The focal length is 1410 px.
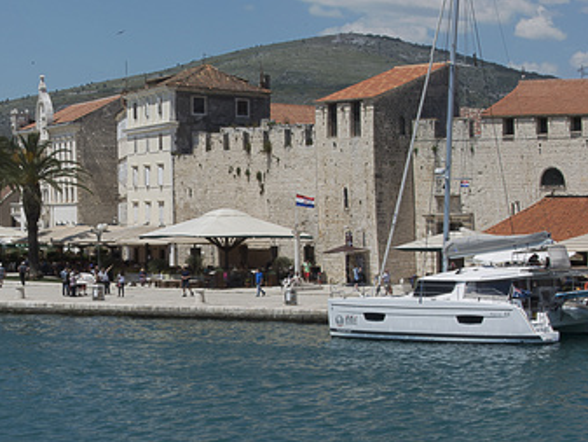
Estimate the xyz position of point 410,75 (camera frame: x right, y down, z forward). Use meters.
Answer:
(4.89, -5.83, 57.25)

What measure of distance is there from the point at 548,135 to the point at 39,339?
21.2 metres

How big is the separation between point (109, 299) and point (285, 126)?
12.8m

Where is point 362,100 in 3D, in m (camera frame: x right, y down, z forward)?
(2.82, -4.56, 54.36)

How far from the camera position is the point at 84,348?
38.2 metres

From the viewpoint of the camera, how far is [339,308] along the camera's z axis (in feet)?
128

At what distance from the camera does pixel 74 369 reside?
112ft

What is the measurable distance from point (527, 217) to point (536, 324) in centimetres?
1465

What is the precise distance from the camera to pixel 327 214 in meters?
56.1

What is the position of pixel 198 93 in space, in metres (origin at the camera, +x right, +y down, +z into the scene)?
(-3.73, -5.66, 65.51)

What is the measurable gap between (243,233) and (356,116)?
7.16 m

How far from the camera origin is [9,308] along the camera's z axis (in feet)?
156

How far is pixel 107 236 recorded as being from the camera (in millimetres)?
58766

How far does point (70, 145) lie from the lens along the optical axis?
7280 cm

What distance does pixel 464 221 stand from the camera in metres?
55.6

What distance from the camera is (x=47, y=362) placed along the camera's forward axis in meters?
35.5
